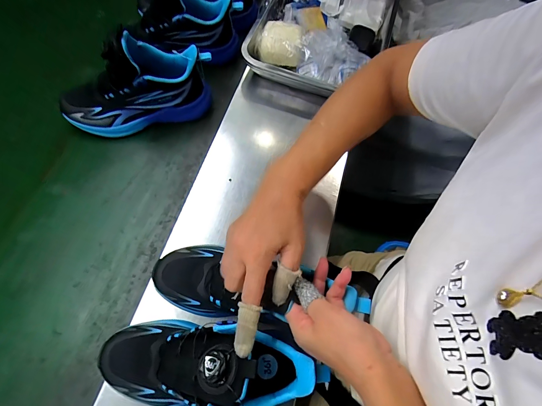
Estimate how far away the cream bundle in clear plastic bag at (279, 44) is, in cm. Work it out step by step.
Endpoints: (279, 20), (280, 66)
Actual size ≈ 8.5 cm
Apparent size = sqrt((280 - 279)^2 + (66 - 20)^2) = 46 px
Focal length ≈ 290 px
Depth = focal length * actual size / apparent size = 290 * 8.5 / 46 = 53.6 cm
